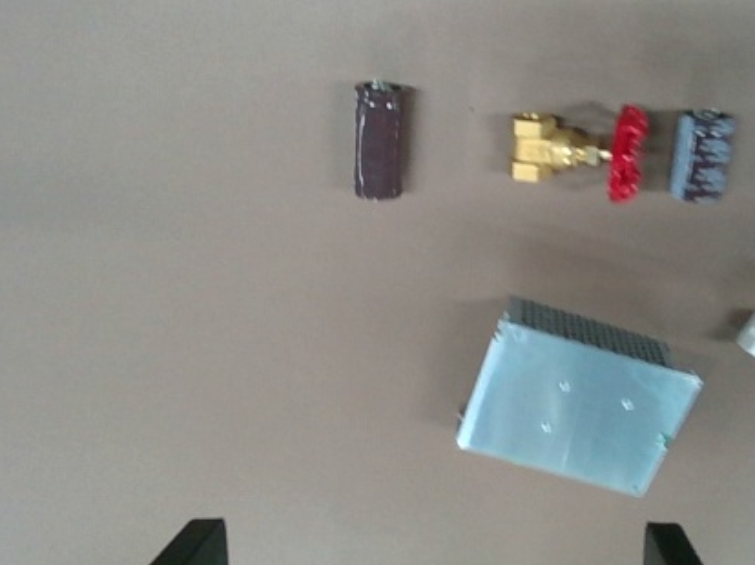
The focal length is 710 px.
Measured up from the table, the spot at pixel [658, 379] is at 0.04m.
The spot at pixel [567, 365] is 0.04m above the table.
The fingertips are 0.29m off the table.
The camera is 0.41m above the table.
